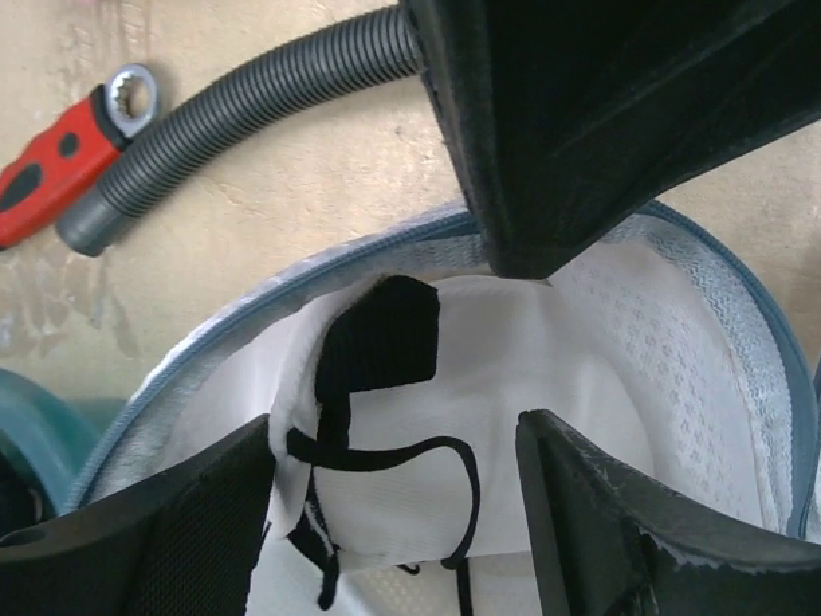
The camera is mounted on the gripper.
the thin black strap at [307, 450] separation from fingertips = 3.1 cm.
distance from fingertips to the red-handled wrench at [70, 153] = 23.3 cm.
